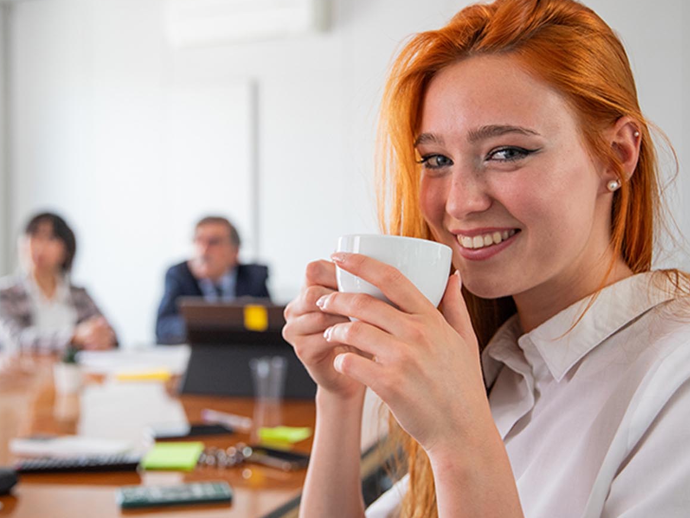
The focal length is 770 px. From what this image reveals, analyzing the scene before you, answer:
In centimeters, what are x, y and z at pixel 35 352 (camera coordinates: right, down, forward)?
(-128, 39, 325)

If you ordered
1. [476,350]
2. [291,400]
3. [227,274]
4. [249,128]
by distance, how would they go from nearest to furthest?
[476,350] < [291,400] < [227,274] < [249,128]

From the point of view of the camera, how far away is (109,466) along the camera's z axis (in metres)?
1.48

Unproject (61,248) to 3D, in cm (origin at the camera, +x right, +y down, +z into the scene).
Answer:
(-141, -5, 386)

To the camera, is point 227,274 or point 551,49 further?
point 227,274

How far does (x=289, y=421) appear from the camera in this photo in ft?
6.21

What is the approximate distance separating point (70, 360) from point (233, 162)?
2.85m

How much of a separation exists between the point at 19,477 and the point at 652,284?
1.16 metres

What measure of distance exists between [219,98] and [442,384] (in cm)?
451

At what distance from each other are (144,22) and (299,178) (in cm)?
161

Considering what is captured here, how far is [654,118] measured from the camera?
378 centimetres

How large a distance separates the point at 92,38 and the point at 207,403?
4.10 meters

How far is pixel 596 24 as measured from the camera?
0.98 meters

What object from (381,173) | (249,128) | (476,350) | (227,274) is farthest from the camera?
(249,128)

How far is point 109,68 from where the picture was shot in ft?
17.7

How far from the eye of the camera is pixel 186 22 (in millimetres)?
4954

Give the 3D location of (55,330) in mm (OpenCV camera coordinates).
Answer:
(-1368, 336, 3691)

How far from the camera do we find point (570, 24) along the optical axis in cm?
97

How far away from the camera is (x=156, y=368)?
2631mm

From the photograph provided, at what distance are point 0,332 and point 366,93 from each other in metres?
2.28

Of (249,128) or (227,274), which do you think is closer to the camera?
(227,274)

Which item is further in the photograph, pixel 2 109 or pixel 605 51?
pixel 2 109

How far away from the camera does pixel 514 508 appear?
0.76m
